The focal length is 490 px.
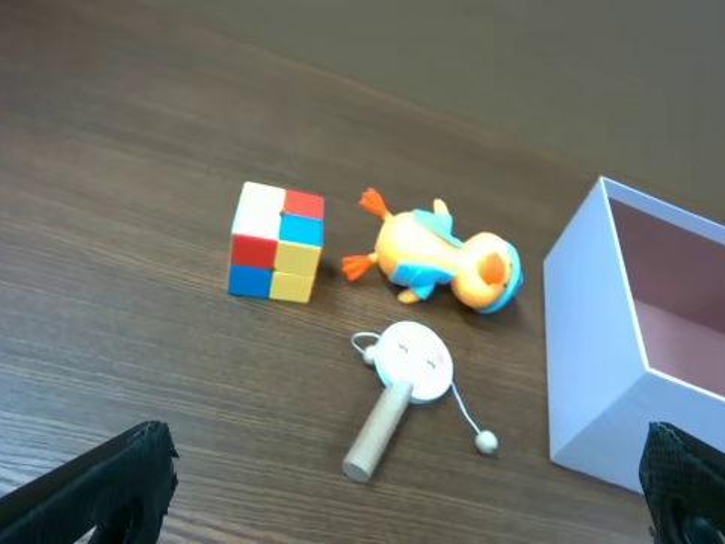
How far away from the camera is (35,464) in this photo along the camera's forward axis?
216 millimetres

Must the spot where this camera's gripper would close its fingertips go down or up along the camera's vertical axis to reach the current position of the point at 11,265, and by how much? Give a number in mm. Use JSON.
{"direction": "up", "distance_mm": 38}

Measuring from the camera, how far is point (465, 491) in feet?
0.813

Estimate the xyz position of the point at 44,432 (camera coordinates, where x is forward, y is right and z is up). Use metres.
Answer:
(0.225, -0.137, -0.070)

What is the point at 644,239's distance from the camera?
0.370m

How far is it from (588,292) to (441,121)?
33.0 centimetres

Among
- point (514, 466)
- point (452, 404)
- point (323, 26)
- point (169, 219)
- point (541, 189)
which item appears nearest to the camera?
point (514, 466)

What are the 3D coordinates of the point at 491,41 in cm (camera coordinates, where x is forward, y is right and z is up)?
(53.2, 14.4, 25.6)

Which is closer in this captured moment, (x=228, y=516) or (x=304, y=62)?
(x=228, y=516)

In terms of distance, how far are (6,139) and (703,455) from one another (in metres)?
0.429

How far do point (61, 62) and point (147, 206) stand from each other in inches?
8.09

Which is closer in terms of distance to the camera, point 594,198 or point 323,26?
point 594,198

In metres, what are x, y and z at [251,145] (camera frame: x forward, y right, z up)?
(0.428, -0.093, 0.107)

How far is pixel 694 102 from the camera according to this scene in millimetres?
530

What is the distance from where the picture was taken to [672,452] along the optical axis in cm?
7.9

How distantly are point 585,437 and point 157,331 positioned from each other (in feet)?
0.775

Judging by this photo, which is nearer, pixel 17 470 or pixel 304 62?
pixel 17 470

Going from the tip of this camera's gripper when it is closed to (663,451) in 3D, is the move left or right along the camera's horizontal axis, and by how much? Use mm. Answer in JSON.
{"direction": "right", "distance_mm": 46}

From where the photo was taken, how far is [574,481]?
26.6cm

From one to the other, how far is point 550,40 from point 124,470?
0.577 meters

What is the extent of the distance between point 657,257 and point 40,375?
0.419 m

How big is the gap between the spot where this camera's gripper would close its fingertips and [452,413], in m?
0.196

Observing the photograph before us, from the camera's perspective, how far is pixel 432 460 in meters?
0.257

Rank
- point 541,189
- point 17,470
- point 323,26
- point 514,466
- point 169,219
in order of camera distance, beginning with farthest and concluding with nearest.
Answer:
point 323,26, point 541,189, point 169,219, point 514,466, point 17,470

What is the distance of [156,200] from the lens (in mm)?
350

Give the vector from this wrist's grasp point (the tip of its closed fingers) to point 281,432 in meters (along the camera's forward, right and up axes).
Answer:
(0.154, -0.048, -0.046)

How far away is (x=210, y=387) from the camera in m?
0.258
